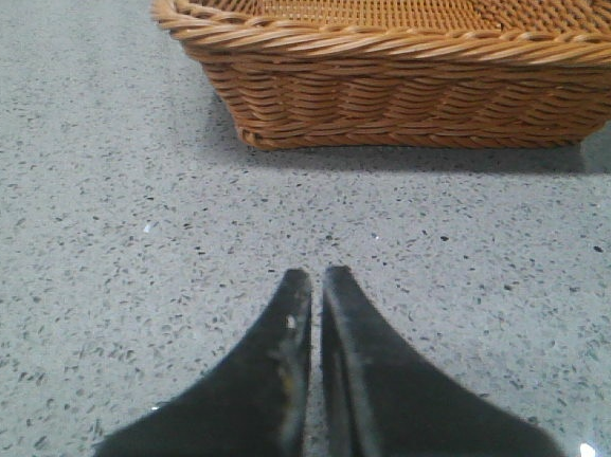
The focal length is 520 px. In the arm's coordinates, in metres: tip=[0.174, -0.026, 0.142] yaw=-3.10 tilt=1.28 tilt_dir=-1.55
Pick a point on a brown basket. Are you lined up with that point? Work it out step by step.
Brown basket: at (473, 49)
Where the gripper would land if lowered straight down: (298, 420)
Offset right in the picture ≈ 0.057 m
Offset up in the picture ≈ 0.110 m
Picture right, in the arm's axes = (cos(yaw), sin(yaw)) = (cos(-3.10), sin(-3.10)) = (-0.999, -0.042)
Picture up, in the arm's axes = (-sin(yaw), cos(yaw)) = (0.042, -0.999)
Move = offset right × picture right + offset up × picture up = 0.057 × (-0.999, -0.042) + 0.110 × (0.042, -0.999) = (-0.052, -0.112) m
Target = tip + move = (0.174, -0.026) + (-0.052, -0.112) = (0.122, -0.138) m
Distance to move = √((-0.052)² + (-0.112)²) = 0.123 m
Lined up (within 0.02 m)? 0.123 ≥ 0.02, so no
